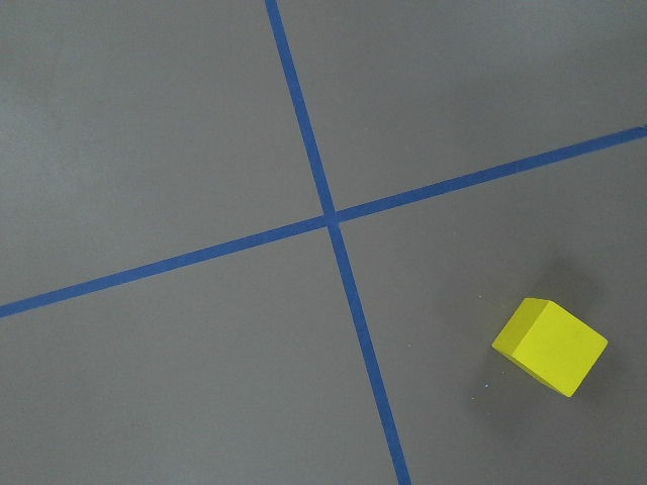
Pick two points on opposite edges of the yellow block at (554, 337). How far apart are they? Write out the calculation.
Actual size ≈ 5.1 cm
Edges: (529, 373), (571, 314)
Size in the image = sqrt((571 - 529)^2 + (373 - 314)^2) = 72 px
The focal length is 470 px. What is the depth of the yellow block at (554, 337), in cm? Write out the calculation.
Distance from the camera = focal length * actual size / size in the image = 470 * 5.1 / 72 = 33.3 cm
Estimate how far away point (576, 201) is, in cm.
38.4
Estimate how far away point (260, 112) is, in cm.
40.3
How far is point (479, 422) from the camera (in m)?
0.375
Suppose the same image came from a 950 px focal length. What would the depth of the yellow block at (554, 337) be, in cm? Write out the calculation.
Distance from the camera = focal length * actual size / size in the image = 950 * 5.1 / 72 = 67.3 cm
